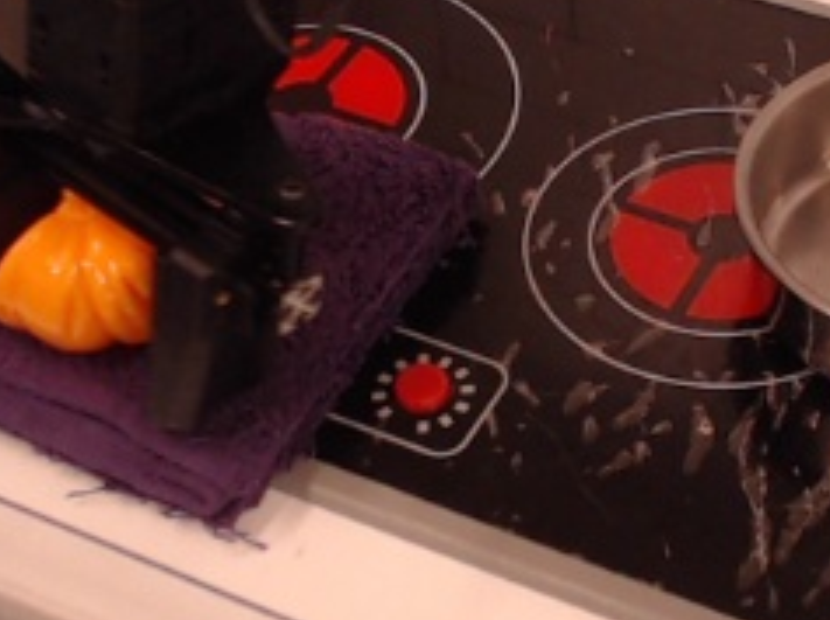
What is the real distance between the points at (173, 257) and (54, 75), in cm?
4.1
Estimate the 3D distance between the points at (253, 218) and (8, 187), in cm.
7.0
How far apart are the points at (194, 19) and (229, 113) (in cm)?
2.1
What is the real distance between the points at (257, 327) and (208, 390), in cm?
2.0
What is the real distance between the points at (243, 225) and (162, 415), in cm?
5.0
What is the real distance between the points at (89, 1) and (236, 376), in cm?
8.7
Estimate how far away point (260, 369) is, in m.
0.434
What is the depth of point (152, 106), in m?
0.396
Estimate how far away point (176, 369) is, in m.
0.411
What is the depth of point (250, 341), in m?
0.430
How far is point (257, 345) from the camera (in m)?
0.431
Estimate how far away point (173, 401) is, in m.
0.417
